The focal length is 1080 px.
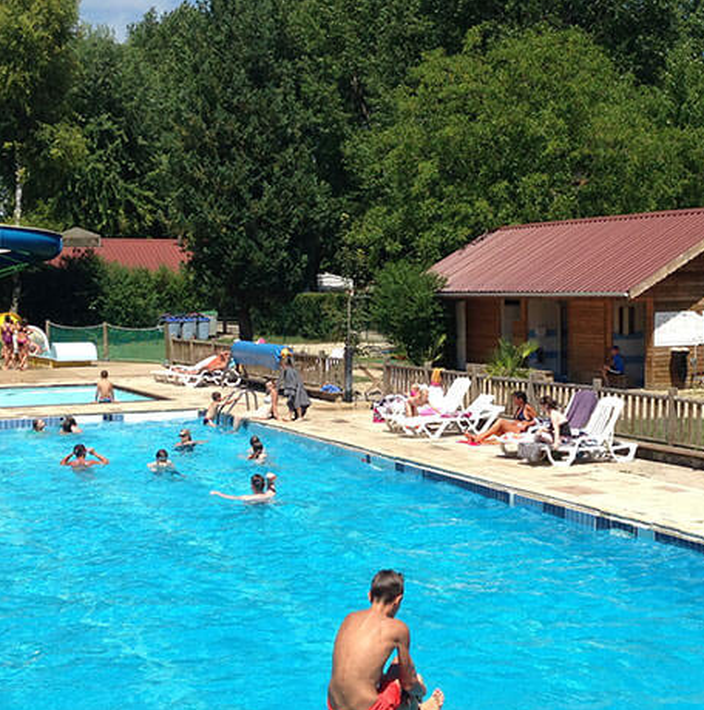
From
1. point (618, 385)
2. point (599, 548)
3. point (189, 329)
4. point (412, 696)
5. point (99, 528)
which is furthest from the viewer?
point (189, 329)

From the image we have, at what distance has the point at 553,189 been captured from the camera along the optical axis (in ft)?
129

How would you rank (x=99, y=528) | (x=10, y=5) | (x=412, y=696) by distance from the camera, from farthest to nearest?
(x=10, y=5) > (x=99, y=528) > (x=412, y=696)

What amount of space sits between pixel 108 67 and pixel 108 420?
4730cm

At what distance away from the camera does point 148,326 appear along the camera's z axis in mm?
55207

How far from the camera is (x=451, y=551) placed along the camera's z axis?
15023 mm

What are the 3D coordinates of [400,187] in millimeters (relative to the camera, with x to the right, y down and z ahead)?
(1834, -6316, 40570)

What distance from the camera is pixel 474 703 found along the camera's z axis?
10.4 meters

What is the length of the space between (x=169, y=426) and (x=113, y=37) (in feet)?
172

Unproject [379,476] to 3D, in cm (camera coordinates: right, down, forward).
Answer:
(49, 218, 1956)

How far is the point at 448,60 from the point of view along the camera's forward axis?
41.5 m

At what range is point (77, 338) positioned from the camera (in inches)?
1740

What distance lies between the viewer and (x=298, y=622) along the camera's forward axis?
41.5 feet

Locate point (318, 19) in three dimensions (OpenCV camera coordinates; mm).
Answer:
(-1883, -19016, 60726)

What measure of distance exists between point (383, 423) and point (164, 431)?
5554 mm

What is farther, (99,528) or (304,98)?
(304,98)

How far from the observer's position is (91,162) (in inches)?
2683

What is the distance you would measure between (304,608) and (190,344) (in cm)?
2379

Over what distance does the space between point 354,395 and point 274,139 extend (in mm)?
22347

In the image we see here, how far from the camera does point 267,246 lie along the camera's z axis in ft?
156

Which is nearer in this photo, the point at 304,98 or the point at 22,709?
the point at 22,709

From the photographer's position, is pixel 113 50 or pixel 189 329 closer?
pixel 189 329

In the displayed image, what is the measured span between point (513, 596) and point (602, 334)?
53.8ft
